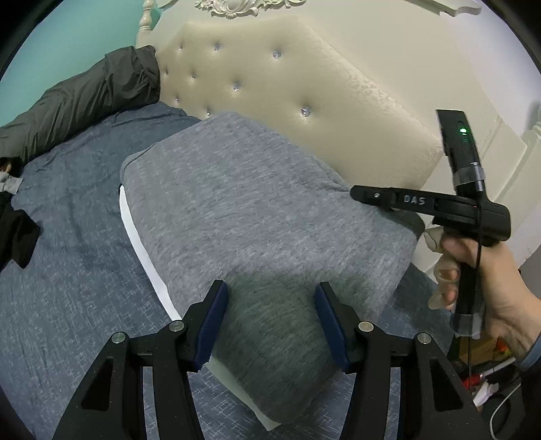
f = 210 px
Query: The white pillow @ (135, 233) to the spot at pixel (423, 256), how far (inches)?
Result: about 18.4 in
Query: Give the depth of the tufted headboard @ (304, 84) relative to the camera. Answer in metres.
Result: about 0.299 m
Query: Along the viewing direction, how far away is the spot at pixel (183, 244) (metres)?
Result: about 0.144 m
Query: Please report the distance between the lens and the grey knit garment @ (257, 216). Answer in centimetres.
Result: about 16.2 cm
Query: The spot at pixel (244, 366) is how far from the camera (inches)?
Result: about 3.7 in
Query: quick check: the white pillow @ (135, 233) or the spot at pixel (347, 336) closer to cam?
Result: the spot at pixel (347, 336)
